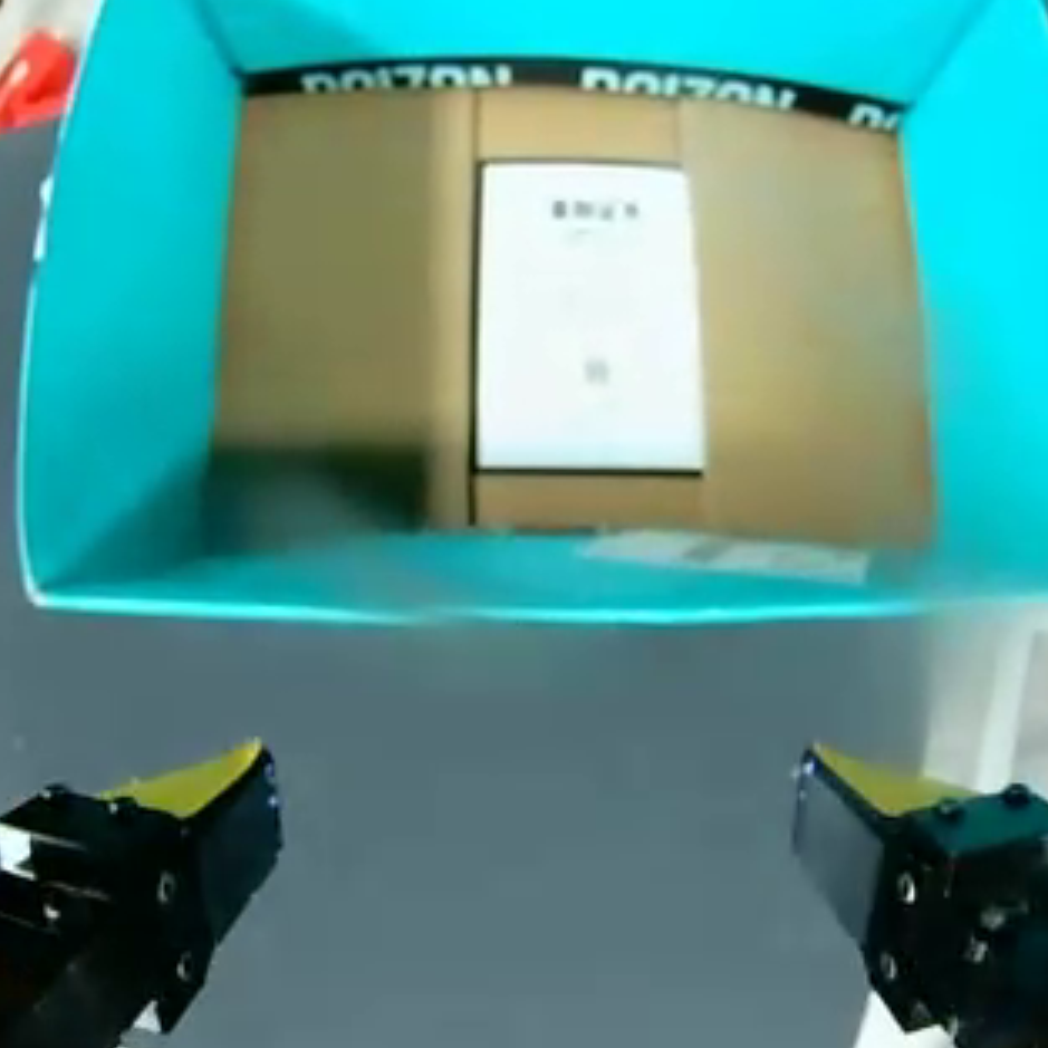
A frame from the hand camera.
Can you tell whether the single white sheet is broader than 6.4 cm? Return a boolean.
True

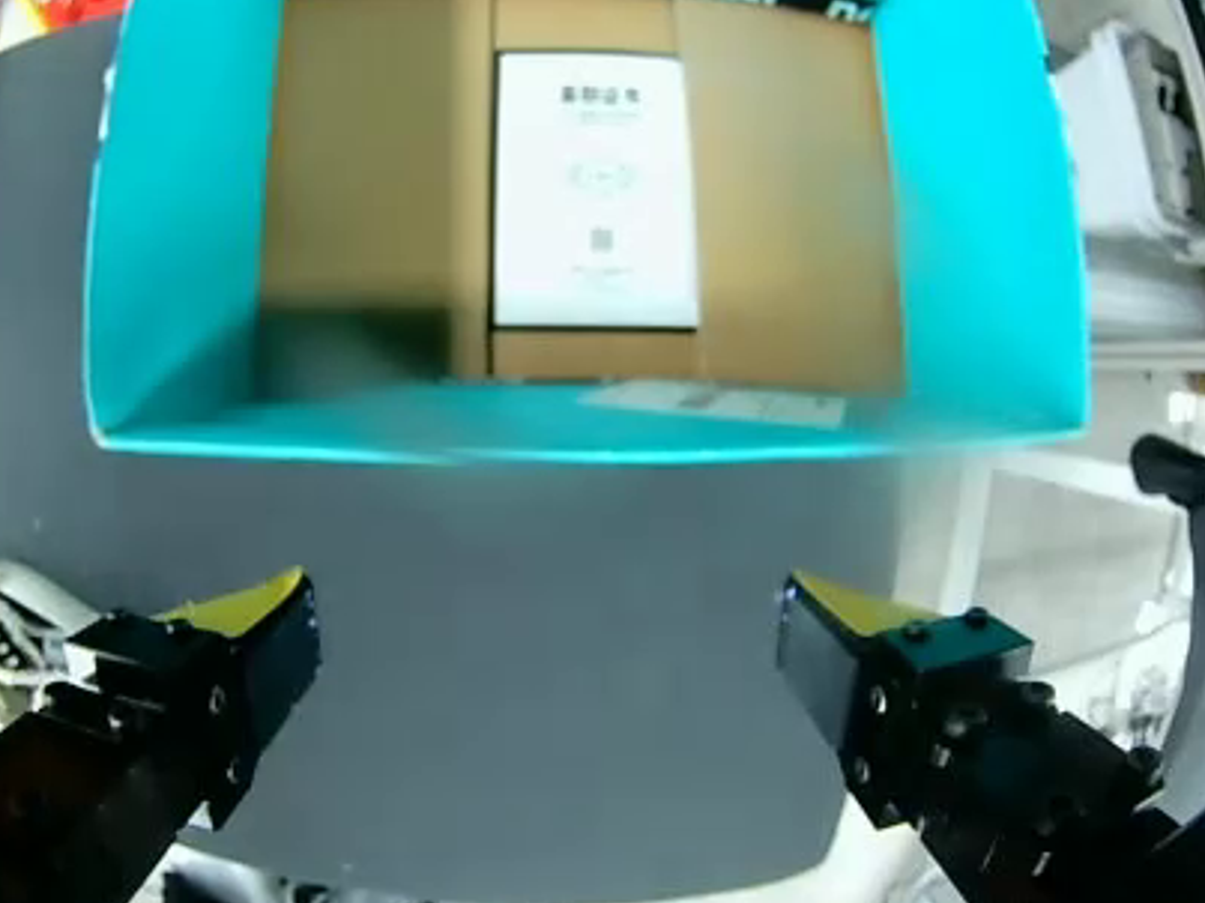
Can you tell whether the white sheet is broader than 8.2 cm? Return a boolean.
True

